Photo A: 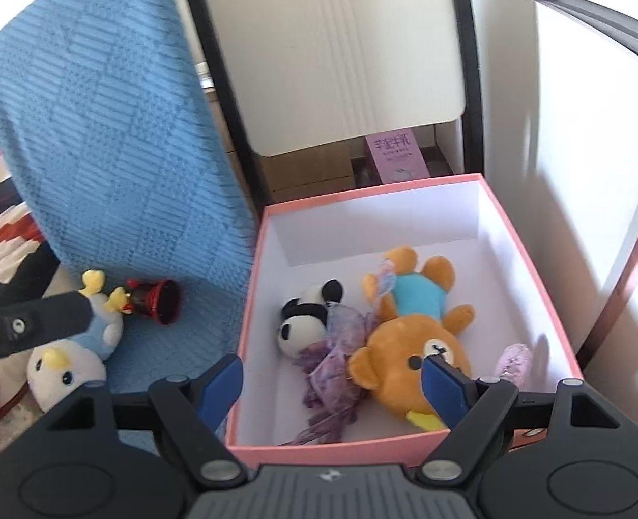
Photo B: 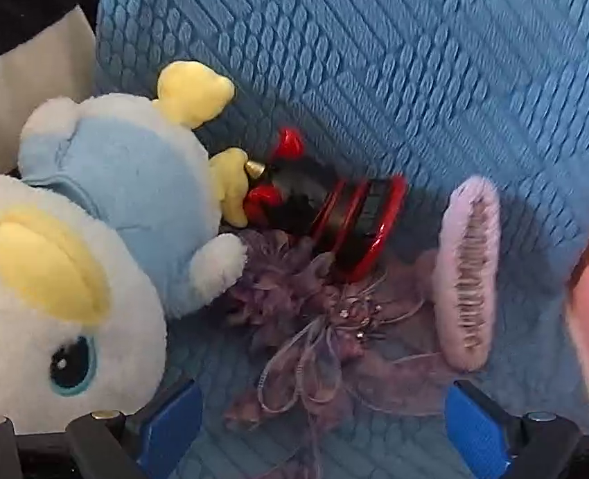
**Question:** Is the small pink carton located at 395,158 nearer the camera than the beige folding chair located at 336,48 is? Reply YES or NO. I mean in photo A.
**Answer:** NO

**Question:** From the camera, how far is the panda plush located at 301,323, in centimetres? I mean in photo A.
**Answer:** ~42.9 cm

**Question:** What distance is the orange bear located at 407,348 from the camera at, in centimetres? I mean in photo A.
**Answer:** ~33.2 cm

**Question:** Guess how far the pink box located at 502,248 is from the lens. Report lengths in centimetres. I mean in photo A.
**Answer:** ~42.1 cm

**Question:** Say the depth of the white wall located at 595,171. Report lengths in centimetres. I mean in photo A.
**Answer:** ~31.5 cm

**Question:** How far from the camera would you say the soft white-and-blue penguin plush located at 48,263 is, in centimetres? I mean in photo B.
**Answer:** ~15.3 cm

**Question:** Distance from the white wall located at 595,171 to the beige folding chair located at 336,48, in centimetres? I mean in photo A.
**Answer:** ~33.3 cm

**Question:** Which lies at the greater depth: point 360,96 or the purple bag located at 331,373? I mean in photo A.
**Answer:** Point 360,96

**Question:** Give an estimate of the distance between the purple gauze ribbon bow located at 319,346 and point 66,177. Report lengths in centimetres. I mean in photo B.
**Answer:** ~14.3 cm

